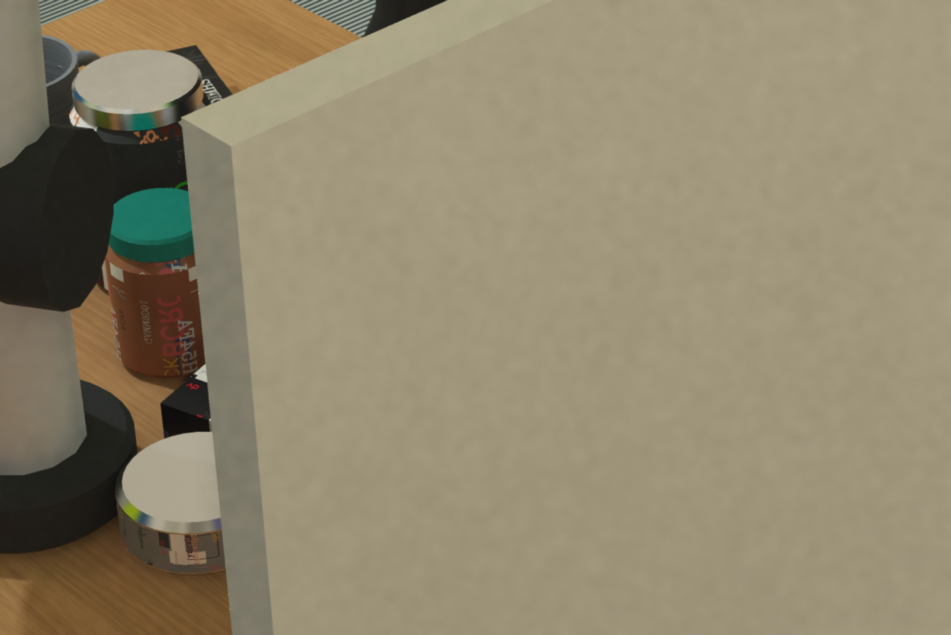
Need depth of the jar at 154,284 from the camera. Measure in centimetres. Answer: 142cm
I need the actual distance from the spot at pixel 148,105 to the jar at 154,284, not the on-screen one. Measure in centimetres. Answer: 11cm
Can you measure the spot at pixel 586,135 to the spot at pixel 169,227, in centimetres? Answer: 73cm
